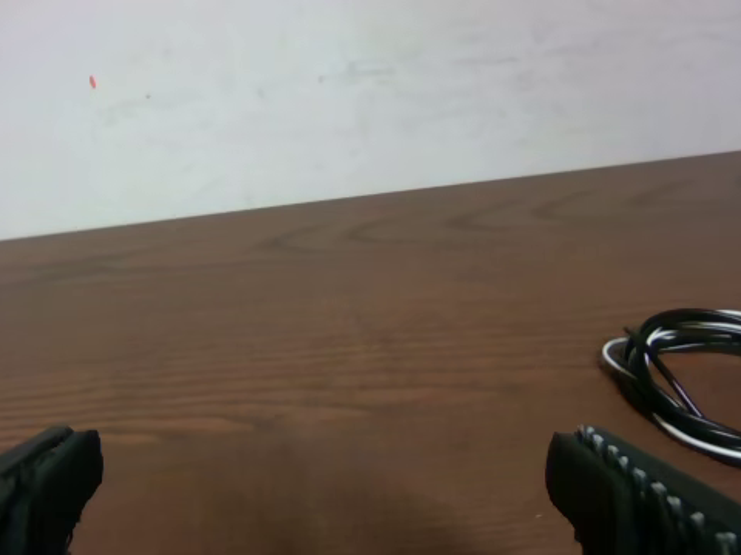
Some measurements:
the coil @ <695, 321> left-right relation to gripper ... right
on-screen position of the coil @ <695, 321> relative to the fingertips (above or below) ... above
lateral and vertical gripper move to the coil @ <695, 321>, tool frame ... 24.6 cm right, then 10.0 cm down
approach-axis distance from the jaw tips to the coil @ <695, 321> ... 21.6 cm
